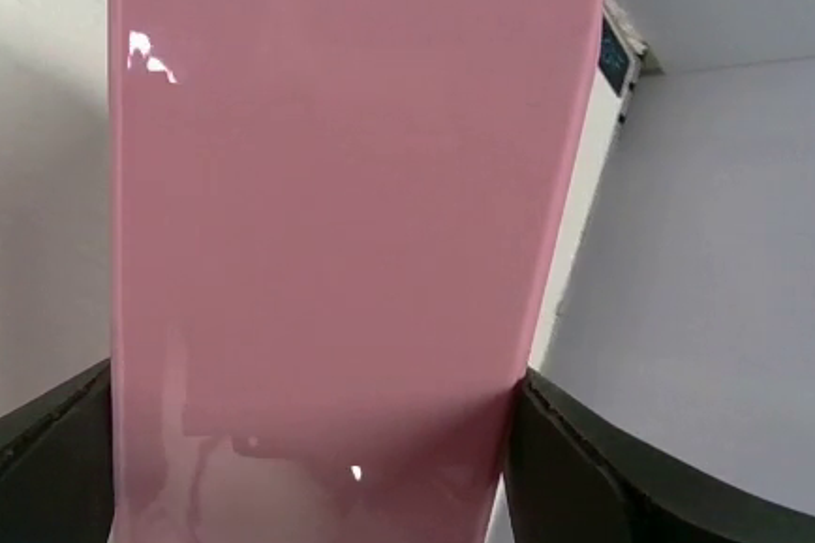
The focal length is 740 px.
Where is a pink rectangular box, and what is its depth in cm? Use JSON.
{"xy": [352, 98], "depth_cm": 10.9}
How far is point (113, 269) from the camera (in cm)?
11.7
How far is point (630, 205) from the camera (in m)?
0.550
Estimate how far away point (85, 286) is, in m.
0.259
